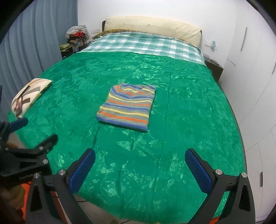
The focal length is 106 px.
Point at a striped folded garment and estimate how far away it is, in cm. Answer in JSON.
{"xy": [127, 107], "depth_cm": 43.2}
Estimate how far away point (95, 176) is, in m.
0.265
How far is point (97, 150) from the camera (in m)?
0.319
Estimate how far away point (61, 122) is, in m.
0.376
